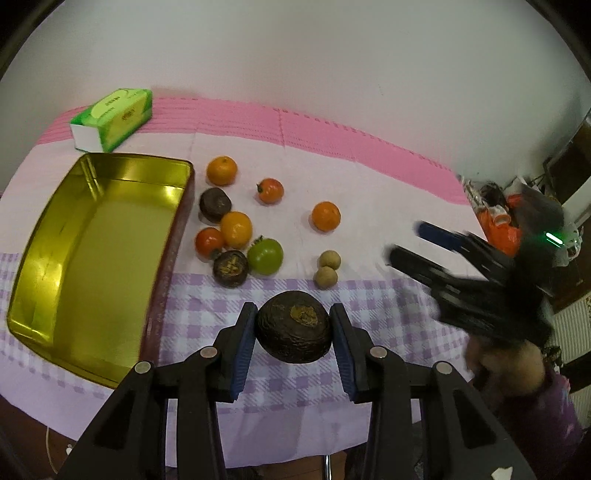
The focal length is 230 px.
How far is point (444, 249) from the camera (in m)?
0.385
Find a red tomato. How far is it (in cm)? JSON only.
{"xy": [209, 241], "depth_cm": 21.2}
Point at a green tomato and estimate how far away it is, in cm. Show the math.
Location: (265, 256)
Opposite edges: (259, 274), (270, 238)
Span in the image = √((270 − 259)² + (274 − 238)²) = 38 px
Real span ≈ 3.8 cm
Distance from the camera = focal length × real span ÷ span in the image = 230 × 3.8 ÷ 38 = 23.0 cm
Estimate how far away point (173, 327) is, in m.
0.183
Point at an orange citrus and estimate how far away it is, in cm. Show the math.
Location: (236, 229)
Opposite edges: (236, 211), (236, 249)
Span in the image = 249 − 211 = 38 px
Real span ≈ 3.9 cm
Distance from the camera = focal length × real span ÷ span in the image = 230 × 3.9 ÷ 38 = 23.6 cm
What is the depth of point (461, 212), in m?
0.512
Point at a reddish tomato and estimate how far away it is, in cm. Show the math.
Location: (270, 190)
Opposite edges: (257, 191), (284, 191)
Span in the image = 284 − 257 = 27 px
Real span ≈ 3.4 cm
Distance from the camera = focal length × real span ÷ span in the image = 230 × 3.4 ÷ 27 = 29.0 cm
